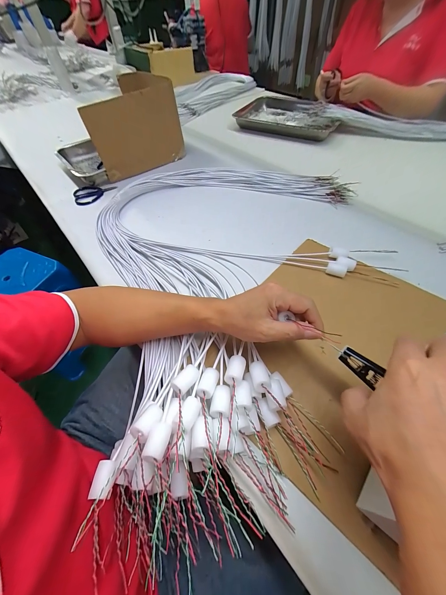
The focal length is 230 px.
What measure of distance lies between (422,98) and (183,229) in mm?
999

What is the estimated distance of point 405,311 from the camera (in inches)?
15.37

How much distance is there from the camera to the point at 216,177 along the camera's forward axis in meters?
0.64

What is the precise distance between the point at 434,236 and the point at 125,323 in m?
0.62

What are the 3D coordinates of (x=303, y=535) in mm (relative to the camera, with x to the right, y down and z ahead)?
(83, 244, 232)

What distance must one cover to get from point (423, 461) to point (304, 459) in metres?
0.16

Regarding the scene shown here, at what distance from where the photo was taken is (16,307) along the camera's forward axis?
265 mm

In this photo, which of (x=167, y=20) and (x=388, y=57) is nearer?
(x=388, y=57)

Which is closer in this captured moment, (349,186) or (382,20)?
(349,186)

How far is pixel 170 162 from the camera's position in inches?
29.33

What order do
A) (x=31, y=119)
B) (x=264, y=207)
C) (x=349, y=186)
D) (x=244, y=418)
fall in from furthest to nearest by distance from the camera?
(x=31, y=119) → (x=264, y=207) → (x=349, y=186) → (x=244, y=418)

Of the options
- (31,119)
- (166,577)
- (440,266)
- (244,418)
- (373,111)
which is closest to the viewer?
(244,418)

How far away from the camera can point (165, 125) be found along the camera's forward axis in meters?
0.65

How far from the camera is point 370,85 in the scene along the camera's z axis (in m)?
0.77

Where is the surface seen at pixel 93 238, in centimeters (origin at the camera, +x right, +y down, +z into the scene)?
(-32.6, -14.7, 57.0)

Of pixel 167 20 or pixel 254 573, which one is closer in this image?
pixel 254 573

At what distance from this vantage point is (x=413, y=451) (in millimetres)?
138

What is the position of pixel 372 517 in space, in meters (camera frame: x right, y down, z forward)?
(0.151, 0.222, 0.229)

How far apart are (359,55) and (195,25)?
3.041 feet

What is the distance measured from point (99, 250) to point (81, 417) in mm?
369

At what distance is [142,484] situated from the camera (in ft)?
0.78

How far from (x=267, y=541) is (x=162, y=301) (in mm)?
383

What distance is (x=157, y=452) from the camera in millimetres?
221
